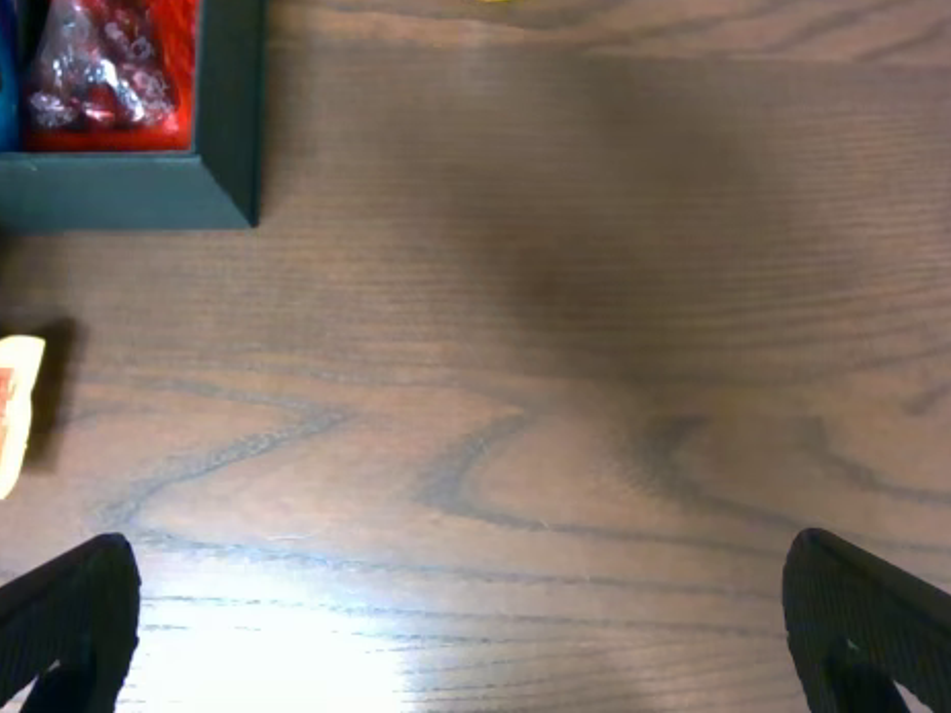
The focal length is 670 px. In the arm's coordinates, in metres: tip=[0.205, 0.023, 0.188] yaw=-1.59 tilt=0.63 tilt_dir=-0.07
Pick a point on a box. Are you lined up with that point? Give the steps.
Box: pixel (13, 192)
Spot straight below the gripper: (434, 513)
Gap right in the picture: about -0.165 m
Gap up in the picture: about 0.122 m
Picture right, in the arm's axes = (cos(yaw), sin(yaw)) = (cos(-1.59), sin(-1.59)) = (-0.019, -1.000)
Picture up, in the arm's axes = (-sin(yaw), cos(yaw)) = (1.000, -0.019)
Move = gap right * picture right + gap up * picture up = -0.165 * (-0.019, -1.000) + 0.122 * (1.000, -0.019) = (0.125, 0.163) m
New position = tip + move = (0.205, 0.023) + (0.125, 0.163) = (0.330, 0.186) m
Distance to move = sqrt(0.125^2 + 0.163^2) = 0.205 m
Lined up (within 0.02 m)? 0.205 >= 0.02, so no
